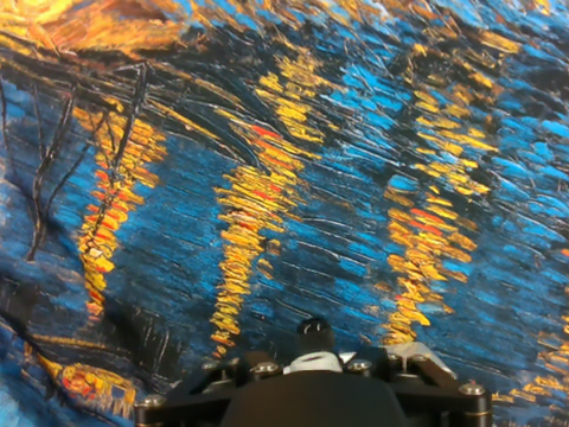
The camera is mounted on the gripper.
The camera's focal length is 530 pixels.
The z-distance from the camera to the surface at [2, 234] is 46.3 cm.
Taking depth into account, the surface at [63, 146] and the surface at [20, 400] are 21.1 cm apart.
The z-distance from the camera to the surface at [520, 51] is 44.6 cm.
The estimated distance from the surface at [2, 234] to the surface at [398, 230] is 33.1 cm.
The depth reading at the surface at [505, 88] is 44.5 cm.
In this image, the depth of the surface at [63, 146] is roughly 46.5 cm.
